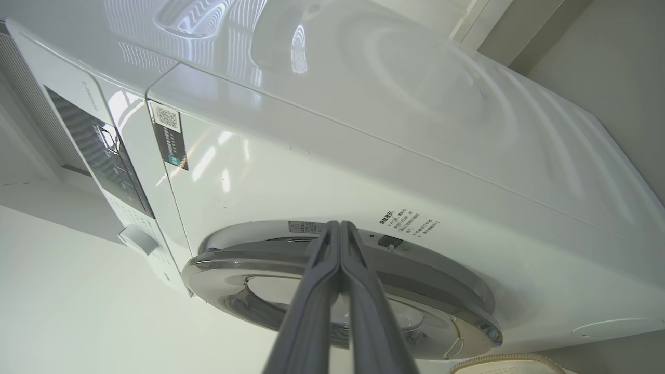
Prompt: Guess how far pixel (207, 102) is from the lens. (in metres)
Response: About 0.18 m.

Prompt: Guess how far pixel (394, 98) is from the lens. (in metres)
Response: About 0.25 m.

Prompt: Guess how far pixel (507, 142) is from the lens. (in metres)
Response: About 0.27 m.

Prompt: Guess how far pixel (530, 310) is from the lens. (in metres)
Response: About 0.29 m.

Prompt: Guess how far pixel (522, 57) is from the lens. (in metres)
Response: About 0.74 m.

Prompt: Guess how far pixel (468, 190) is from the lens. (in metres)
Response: About 0.21 m.

